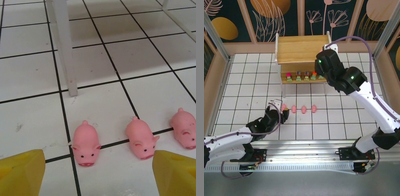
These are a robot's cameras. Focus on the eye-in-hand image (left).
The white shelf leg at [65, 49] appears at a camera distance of 7 inches.
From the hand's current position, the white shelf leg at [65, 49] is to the left.
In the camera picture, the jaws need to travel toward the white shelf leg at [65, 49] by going up.
